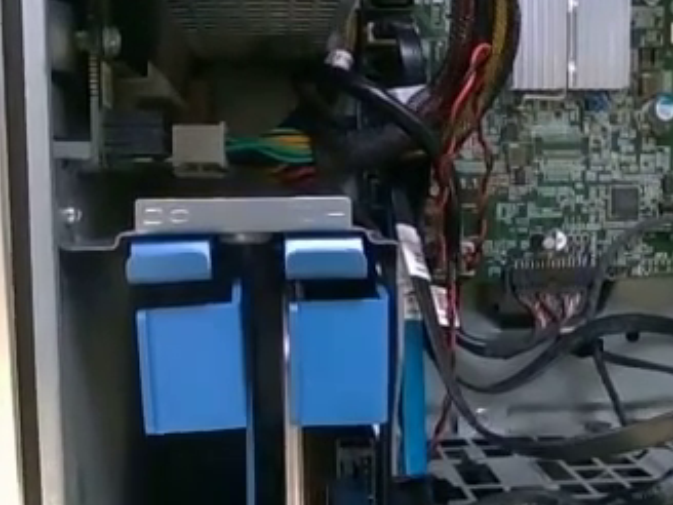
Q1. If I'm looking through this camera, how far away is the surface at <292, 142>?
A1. ~24.0 cm

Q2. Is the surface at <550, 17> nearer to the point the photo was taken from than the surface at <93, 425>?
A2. no

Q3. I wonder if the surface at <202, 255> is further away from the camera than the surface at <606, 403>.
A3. no

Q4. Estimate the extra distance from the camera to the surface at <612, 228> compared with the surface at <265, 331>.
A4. ~13.5 cm

